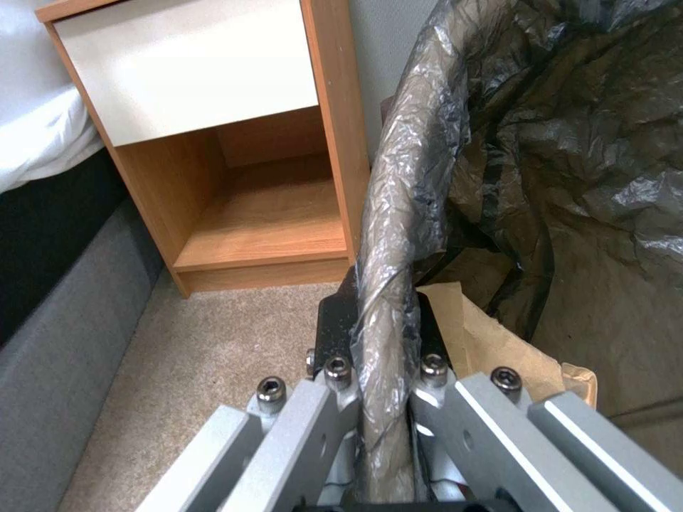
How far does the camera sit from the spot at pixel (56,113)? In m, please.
0.500 m
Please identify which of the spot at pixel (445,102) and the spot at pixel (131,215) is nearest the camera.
the spot at pixel (445,102)
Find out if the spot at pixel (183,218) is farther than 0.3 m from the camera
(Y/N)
Y
